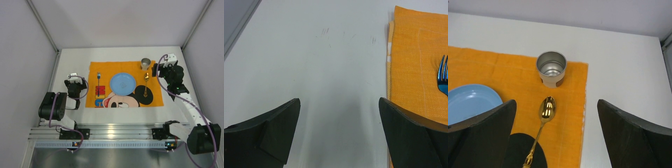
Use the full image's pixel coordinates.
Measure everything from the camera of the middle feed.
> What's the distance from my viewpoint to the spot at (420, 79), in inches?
8.2 inches
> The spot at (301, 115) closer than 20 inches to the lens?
Yes
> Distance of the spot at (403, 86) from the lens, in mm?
204 millimeters
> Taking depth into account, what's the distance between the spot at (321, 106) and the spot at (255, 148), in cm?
12.5 centimeters
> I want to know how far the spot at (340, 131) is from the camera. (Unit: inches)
7.1 inches
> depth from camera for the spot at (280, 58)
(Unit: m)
0.236 meters
